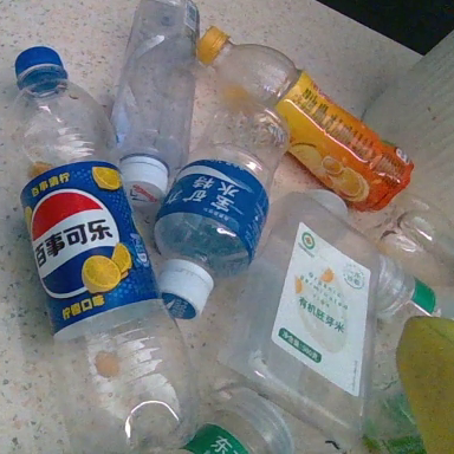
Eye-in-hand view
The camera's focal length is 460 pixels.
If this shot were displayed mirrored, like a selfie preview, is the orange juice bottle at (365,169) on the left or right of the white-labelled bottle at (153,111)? left
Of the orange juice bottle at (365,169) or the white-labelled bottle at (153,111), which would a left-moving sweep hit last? the white-labelled bottle
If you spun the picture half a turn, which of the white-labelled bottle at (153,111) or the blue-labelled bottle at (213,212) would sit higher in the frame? the blue-labelled bottle
